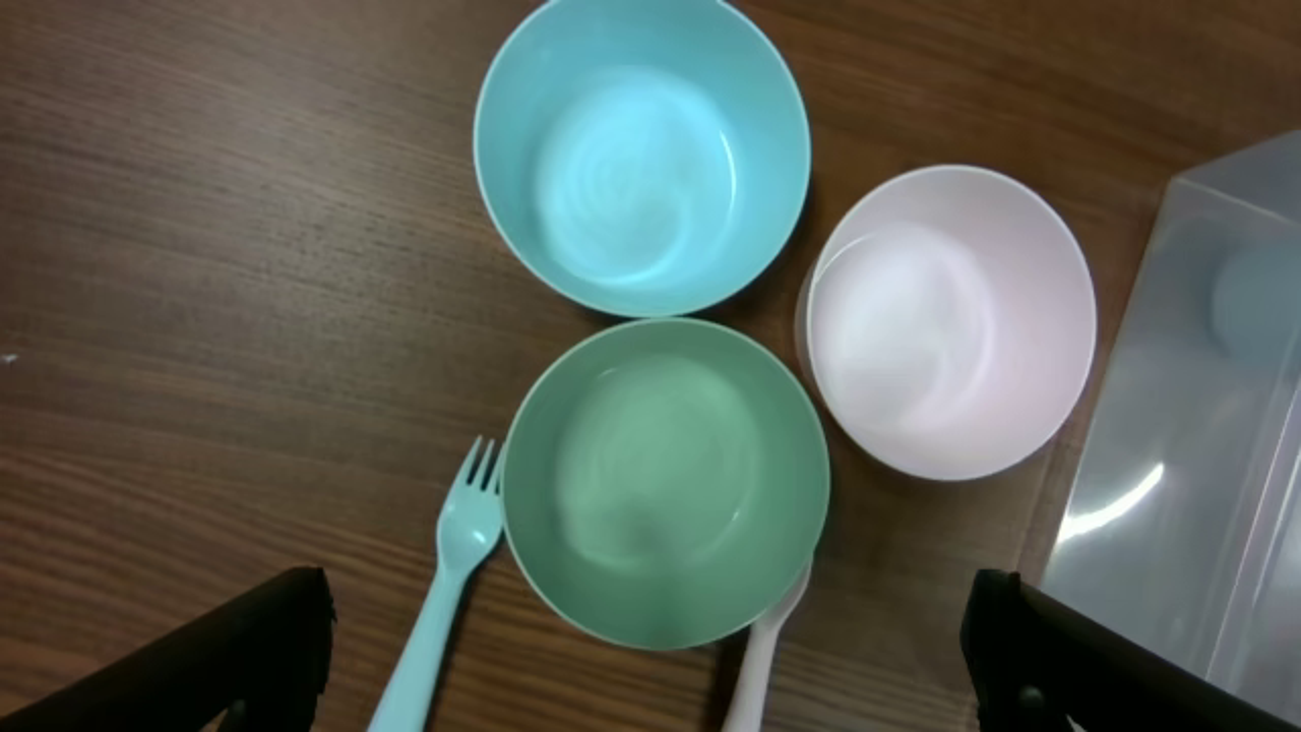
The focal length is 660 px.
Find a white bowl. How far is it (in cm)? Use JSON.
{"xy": [946, 322], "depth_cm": 29.5}
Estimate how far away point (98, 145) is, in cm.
25.0
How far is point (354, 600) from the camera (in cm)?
26.6
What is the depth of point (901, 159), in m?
0.293
